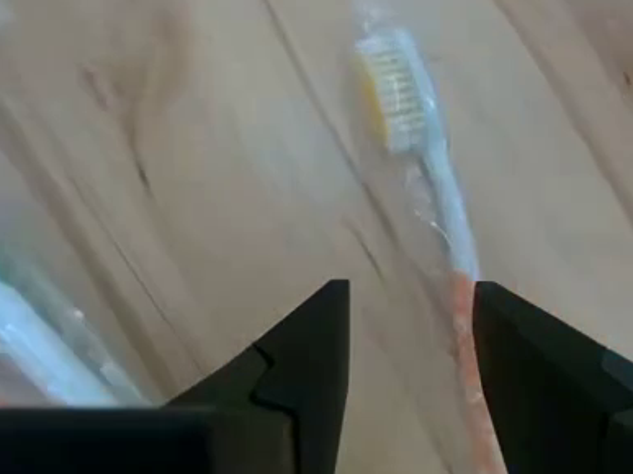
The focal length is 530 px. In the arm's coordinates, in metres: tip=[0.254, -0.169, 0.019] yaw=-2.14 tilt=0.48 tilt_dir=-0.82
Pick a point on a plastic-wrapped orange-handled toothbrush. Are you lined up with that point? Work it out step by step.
Plastic-wrapped orange-handled toothbrush: at (429, 195)
Spot straight below the gripper: (386, 292)
Error right in the image ≈ 0.012 m
Error up in the image ≈ 0.026 m
Image right, in the arm's axes = (cos(yaw), sin(yaw)) = (cos(-2.14), sin(-2.14)) = (-0.539, -0.842)
Image up, in the arm's axes = (-sin(yaw), cos(yaw)) = (0.842, -0.539)
Move = error right * image right + error up * image up = 0.012 * (-0.539, -0.842) + 0.026 * (0.842, -0.539) = (0.015, -0.024) m
Goal = tip + move = (0.254, -0.169) + (0.015, -0.024) = (0.269, -0.193) m
Length of the move = sqrt(0.015^2 + (-0.024)^2) = 0.028 m
Lined up (within 0.02 m)? 0.028 >= 0.02, so no
